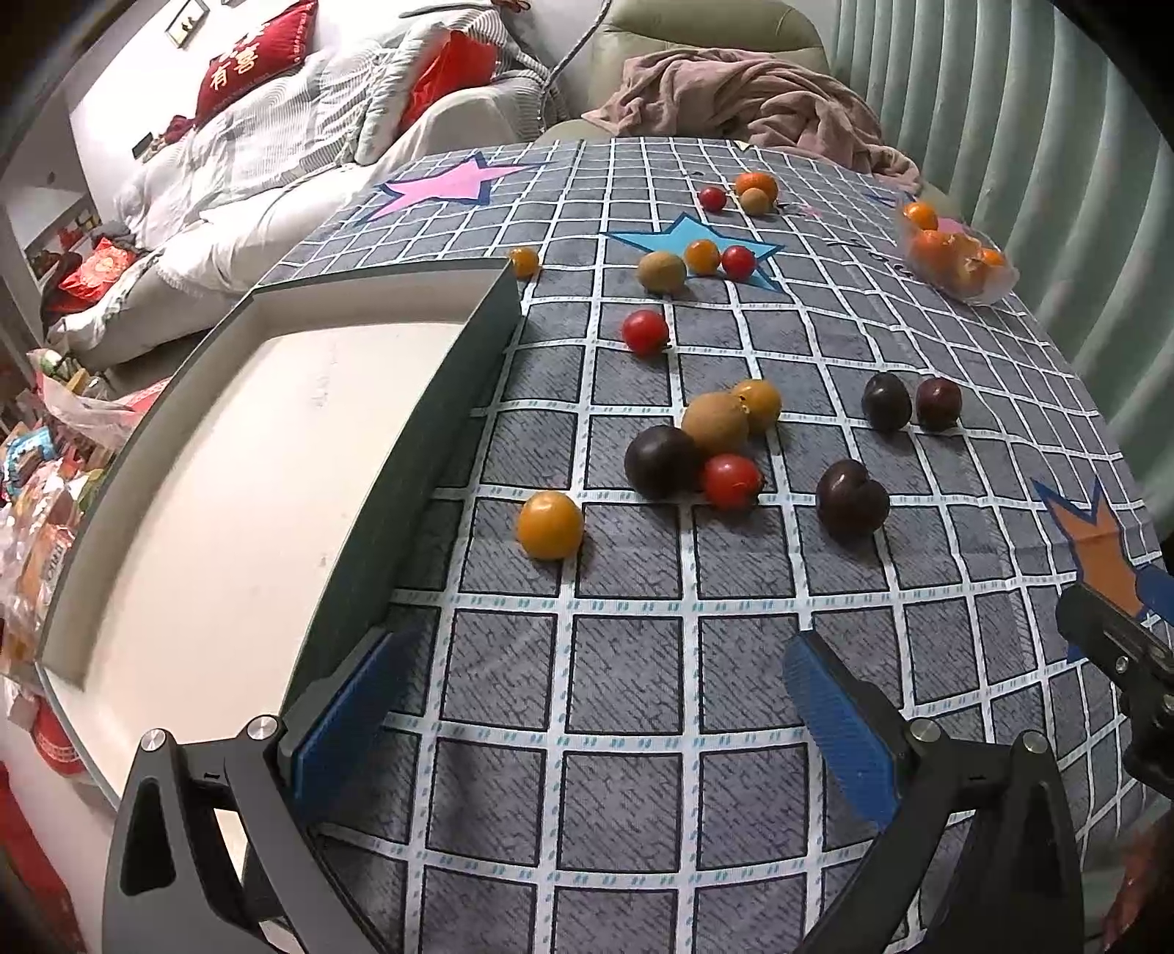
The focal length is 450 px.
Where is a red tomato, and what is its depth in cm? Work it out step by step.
Location: (731, 481)
Edge pixels: (732, 454), (732, 508)
Span in pixels = 508 − 454 = 54 px
Actual span ≈ 1.8 cm
Distance from the camera = focal length × actual span / span in pixels = 450 × 1.8 / 54 = 15.0 cm
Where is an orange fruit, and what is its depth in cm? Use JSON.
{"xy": [752, 180], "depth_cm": 30.4}
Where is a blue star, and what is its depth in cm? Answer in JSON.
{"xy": [687, 230], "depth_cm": 28.9}
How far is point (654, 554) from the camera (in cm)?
15.0
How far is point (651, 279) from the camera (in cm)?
22.6
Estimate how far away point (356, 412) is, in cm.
19.0
